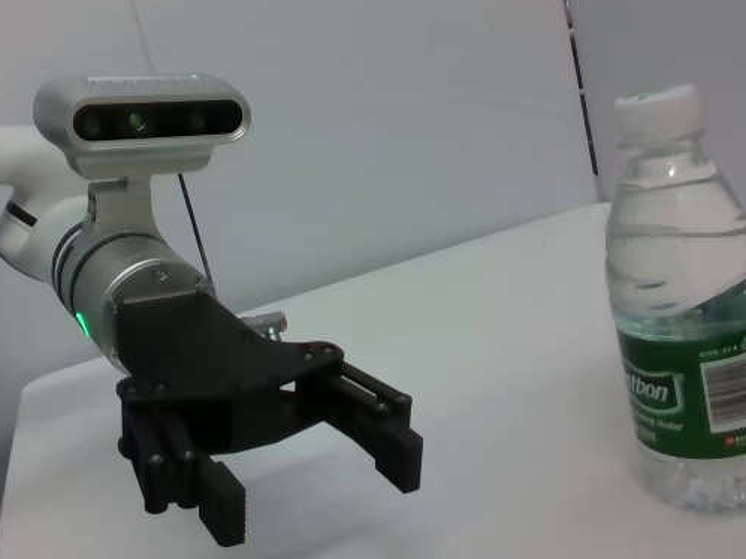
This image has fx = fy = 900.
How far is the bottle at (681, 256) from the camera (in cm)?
37.7
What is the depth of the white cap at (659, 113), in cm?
35.3
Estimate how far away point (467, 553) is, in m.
0.401
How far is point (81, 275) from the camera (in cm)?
41.3
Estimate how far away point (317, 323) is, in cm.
76.8
